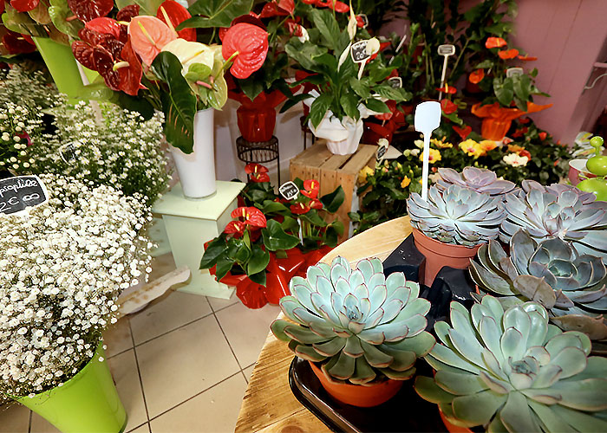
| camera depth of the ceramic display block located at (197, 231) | 1.34 m |
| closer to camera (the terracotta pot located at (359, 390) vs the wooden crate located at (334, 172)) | the terracotta pot |
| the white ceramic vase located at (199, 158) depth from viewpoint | 1.24 m |
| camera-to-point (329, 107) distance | 1.44 m |
